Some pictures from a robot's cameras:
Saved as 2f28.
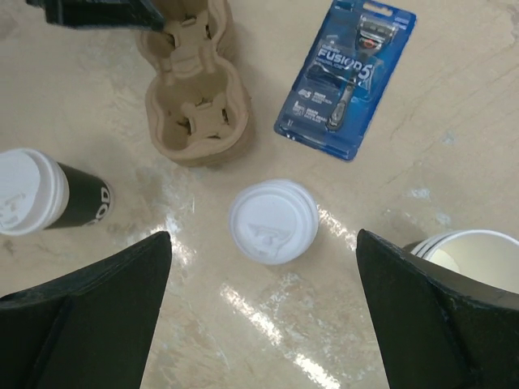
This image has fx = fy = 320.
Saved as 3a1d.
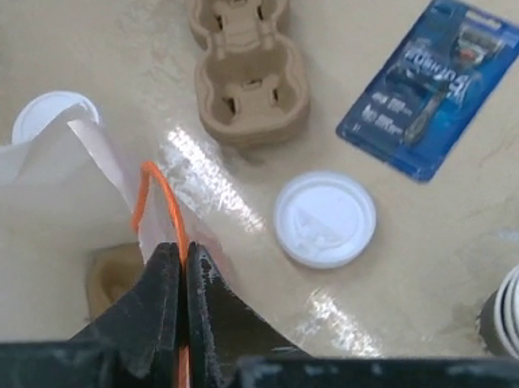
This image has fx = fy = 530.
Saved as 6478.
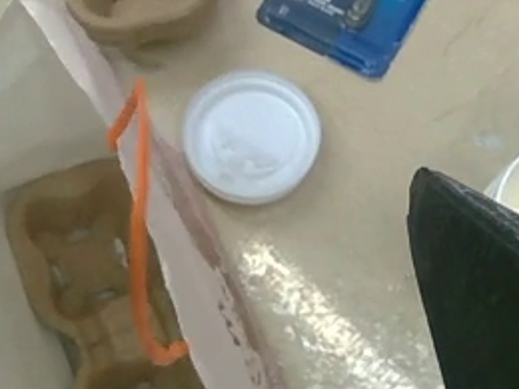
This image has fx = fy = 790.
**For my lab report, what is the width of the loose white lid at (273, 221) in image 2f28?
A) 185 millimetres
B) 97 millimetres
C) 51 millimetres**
B) 97 millimetres

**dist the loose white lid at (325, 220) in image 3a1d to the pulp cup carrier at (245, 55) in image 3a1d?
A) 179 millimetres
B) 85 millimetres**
A) 179 millimetres

